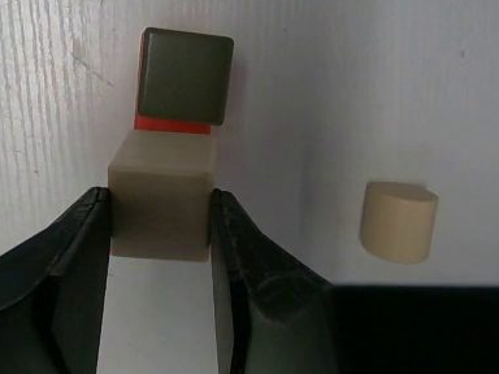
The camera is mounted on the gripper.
[request] Would the gripper, opening to 6 centimeters, be wide enough for the grey-brown cube at (x=186, y=74)? Reply YES or NO.
[reply] YES.
[request] Looking at the frame, which way is the grey-brown cube at (x=186, y=74) from the pale beige cube at (x=160, y=183), up or down?
[reply] up
[request] To drag the red-orange block at (x=166, y=122) across to the pale beige cube at (x=160, y=183), does it go up or down in the image?
[reply] down
